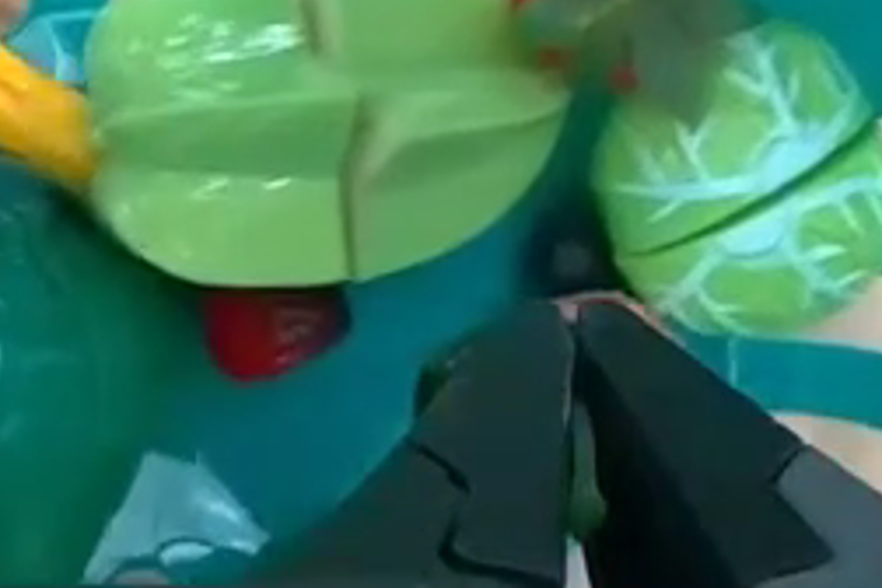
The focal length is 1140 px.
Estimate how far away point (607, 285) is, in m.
0.20
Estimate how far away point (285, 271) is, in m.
0.16
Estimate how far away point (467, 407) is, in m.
0.08
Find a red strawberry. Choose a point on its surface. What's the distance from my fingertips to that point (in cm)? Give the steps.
Where the fingertips would meet: at (588, 358), depth ≈ 11.0 cm
Red strawberry: at (271, 327), depth ≈ 17.8 cm
Forward = object depth - fingertip depth = 17.8 - 11.0 = 6.8 cm
Right of the fingertips ≈ -4.3 cm
Down from the fingertips ≈ 0.7 cm
Distance = √(forward² + right² + down²) = √(6.8² + (-4.3)² + 0.7²) = 8.1 cm
